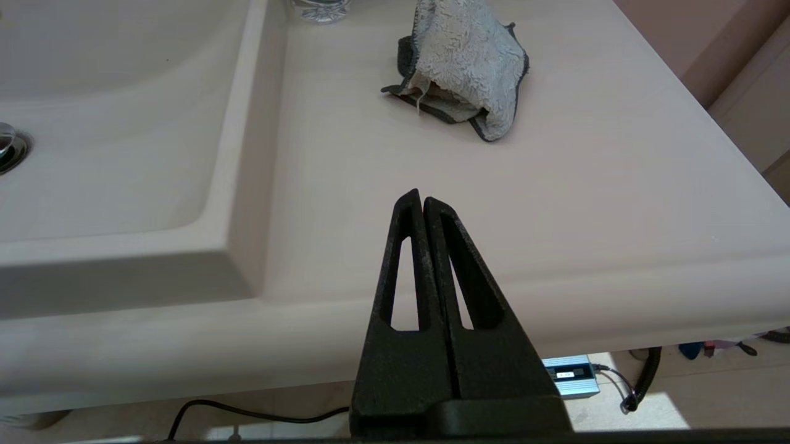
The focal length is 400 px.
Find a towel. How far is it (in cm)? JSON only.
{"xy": [463, 61], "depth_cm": 28.5}
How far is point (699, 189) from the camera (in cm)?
29.1
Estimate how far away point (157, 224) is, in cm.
28.9
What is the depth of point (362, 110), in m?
0.331
